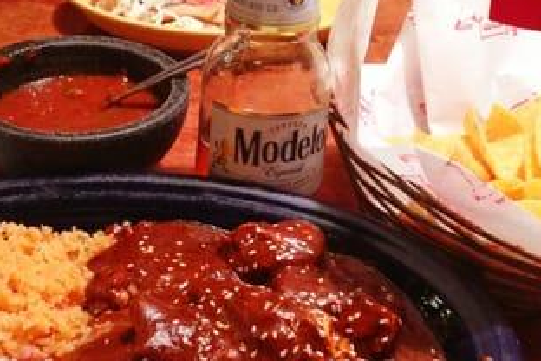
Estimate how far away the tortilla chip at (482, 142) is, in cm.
50.8
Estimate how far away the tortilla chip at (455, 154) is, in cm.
51.0
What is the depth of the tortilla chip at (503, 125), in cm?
52.8
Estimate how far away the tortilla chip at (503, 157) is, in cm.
50.3
